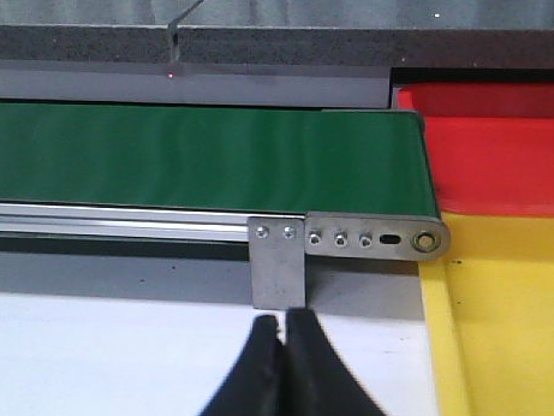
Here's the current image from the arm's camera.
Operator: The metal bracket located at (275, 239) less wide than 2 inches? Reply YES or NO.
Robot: YES
